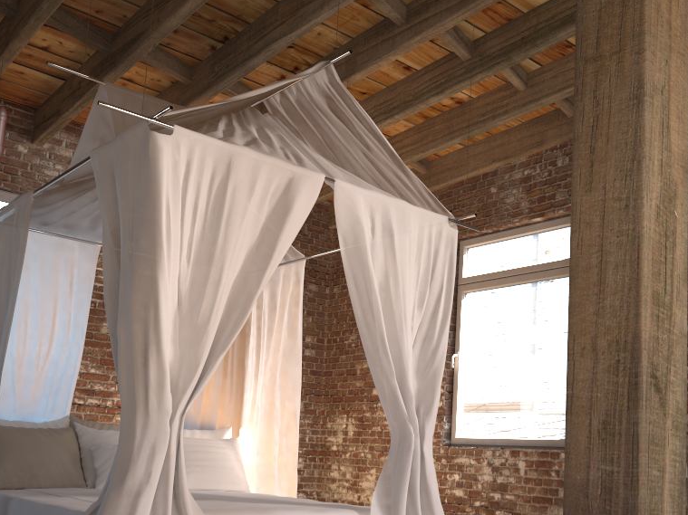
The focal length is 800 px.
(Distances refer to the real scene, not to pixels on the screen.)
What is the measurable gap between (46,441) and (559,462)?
3.45 metres

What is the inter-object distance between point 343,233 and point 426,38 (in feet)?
5.32

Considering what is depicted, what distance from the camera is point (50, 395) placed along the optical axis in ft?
16.9

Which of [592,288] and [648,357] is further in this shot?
[592,288]

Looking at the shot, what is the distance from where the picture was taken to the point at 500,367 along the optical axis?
6365mm

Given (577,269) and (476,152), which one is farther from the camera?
(476,152)

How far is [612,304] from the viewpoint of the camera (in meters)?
2.53

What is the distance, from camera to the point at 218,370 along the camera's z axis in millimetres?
5932

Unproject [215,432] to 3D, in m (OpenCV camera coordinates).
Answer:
(-0.93, 1.27, 5.78)

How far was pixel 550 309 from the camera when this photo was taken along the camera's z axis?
6090mm

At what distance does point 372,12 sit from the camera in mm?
5206

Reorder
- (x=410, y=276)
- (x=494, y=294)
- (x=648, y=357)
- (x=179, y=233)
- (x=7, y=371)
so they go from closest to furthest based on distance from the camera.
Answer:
(x=648, y=357)
(x=179, y=233)
(x=410, y=276)
(x=7, y=371)
(x=494, y=294)

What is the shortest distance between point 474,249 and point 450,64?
1.84 metres

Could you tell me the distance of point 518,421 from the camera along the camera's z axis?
6.10 m

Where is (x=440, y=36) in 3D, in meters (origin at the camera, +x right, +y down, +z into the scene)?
(0.60, -1.38, 5.20)

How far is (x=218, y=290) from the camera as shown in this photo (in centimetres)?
344

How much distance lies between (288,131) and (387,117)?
1.76 m

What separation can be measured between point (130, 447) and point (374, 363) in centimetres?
134

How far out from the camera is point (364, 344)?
403 cm

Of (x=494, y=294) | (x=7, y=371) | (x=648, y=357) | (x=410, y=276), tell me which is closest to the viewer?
(x=648, y=357)

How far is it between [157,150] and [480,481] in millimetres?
3997

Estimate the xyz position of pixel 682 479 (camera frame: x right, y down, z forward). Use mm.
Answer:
(1098, 715, 2457)

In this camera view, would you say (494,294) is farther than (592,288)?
Yes
